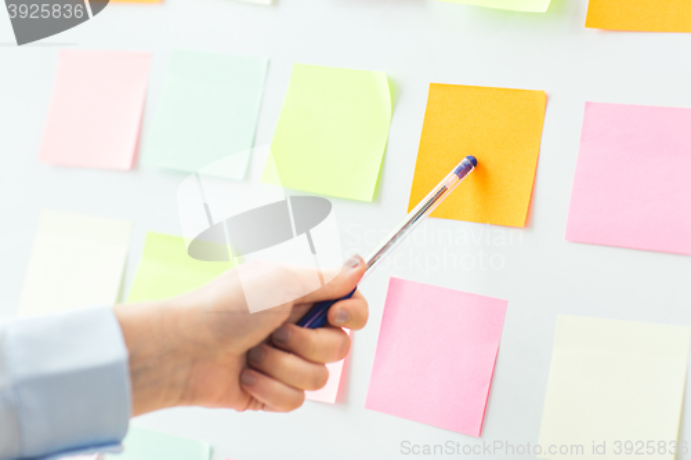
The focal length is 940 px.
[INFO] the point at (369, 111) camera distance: 52.6 centimetres.
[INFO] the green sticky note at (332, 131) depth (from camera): 53.2 centimetres.
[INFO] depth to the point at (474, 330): 49.5 centimetres.
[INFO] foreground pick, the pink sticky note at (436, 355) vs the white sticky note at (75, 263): The pink sticky note.
